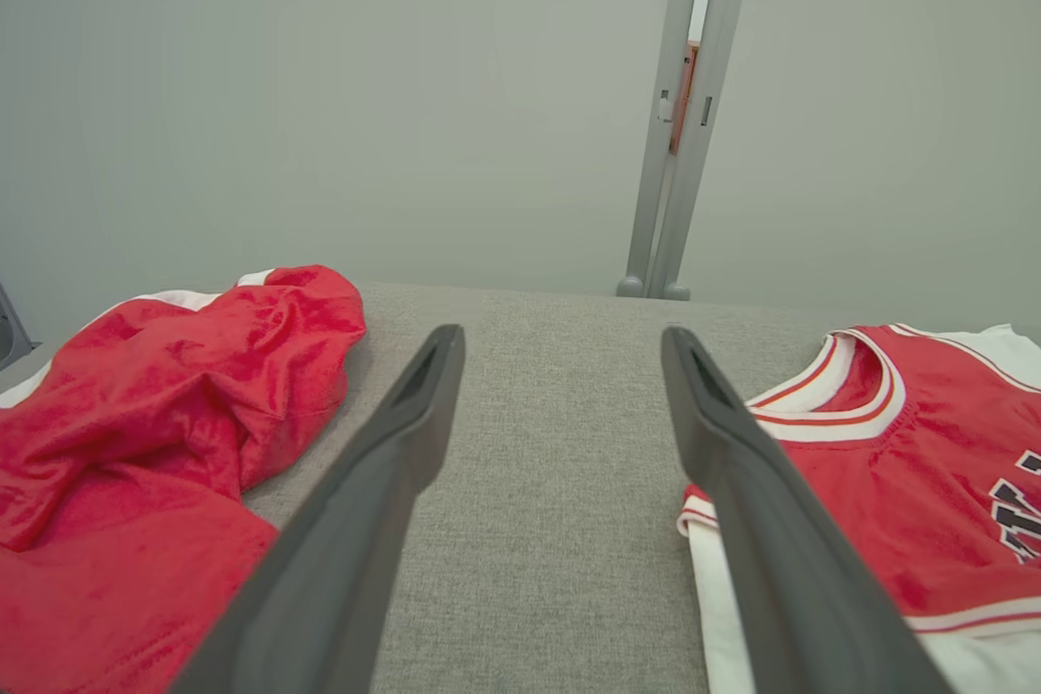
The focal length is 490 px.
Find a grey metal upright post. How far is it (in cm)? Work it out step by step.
Location: (673, 170)
Opposite edges: (648, 126), (711, 137)
Size in the image = √((711 - 648)² + (137 - 126)²) = 64 px
Actual size ≈ 8.1 cm
Depth = focal length · actual size / size in the image = 490 · 8.1 / 64 = 62.0 cm
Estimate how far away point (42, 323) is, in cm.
75.6
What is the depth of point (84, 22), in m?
0.553
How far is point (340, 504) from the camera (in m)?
0.066
